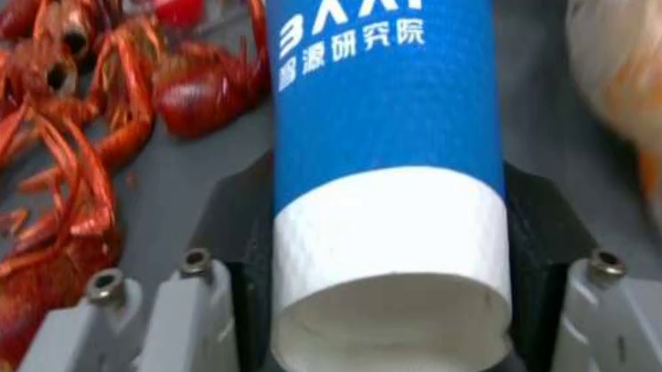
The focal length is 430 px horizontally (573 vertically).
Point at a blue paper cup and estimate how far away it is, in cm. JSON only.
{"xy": [385, 68], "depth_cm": 8.7}
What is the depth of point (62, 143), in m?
0.169
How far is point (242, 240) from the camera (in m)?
0.087
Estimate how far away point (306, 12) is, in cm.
9.9
